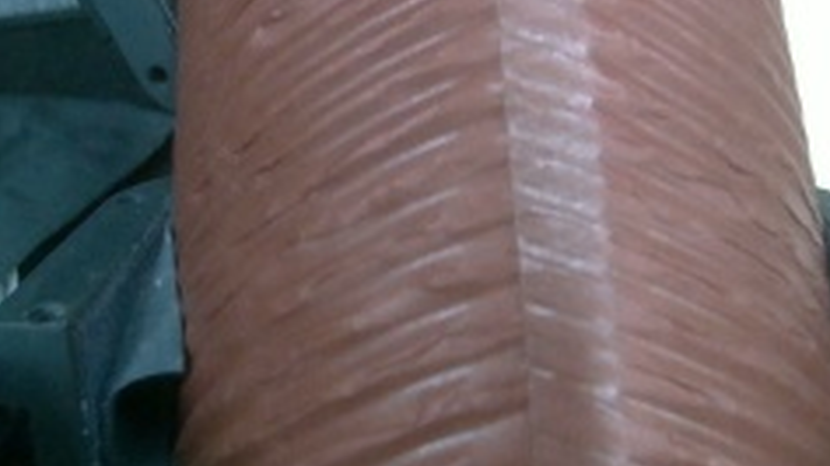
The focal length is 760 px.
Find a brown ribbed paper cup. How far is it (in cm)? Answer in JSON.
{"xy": [520, 397], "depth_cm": 5.1}
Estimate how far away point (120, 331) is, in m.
0.07
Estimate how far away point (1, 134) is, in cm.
32.1
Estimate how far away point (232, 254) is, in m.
0.07
